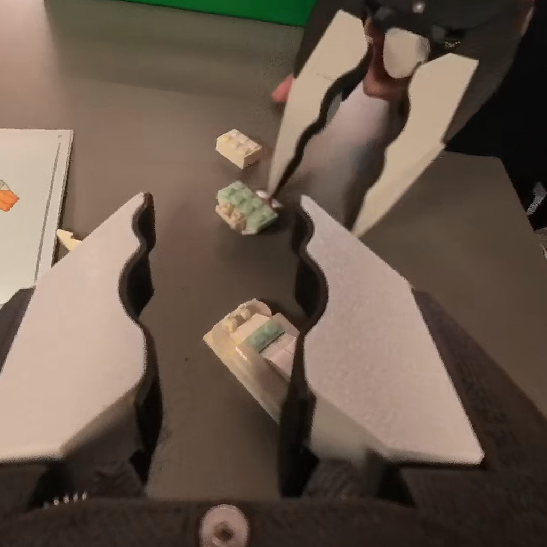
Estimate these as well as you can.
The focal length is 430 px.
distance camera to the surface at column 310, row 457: 172 millimetres
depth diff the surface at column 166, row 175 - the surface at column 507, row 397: 170 millimetres
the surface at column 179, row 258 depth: 215 millimetres
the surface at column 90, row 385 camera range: 71 millimetres
